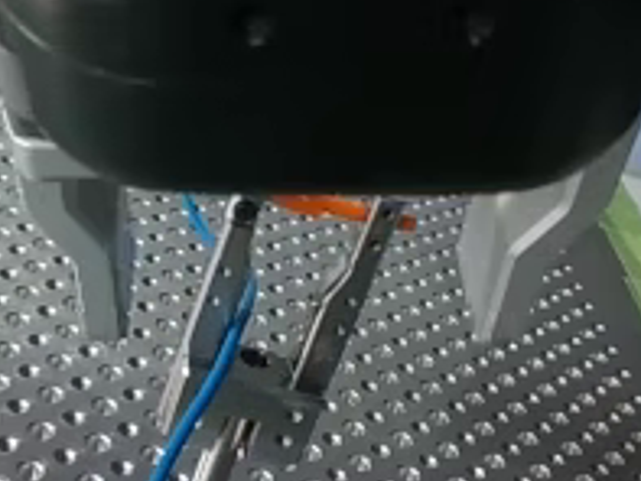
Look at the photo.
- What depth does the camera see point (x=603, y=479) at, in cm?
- 42.5 cm
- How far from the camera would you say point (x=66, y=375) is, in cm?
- 36.5 cm
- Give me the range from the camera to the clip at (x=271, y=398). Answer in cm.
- 19.5 cm
